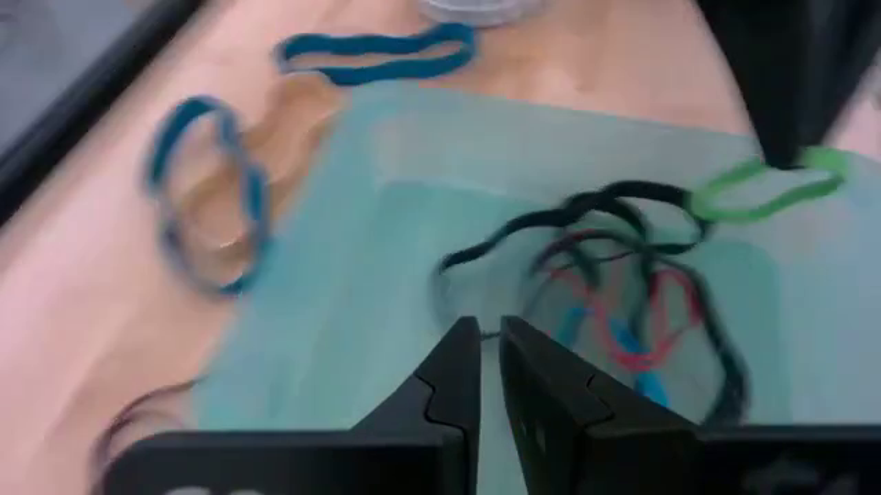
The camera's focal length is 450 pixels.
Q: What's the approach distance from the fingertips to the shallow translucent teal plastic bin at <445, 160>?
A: 17.4cm.
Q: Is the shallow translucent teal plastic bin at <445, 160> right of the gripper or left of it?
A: Left.
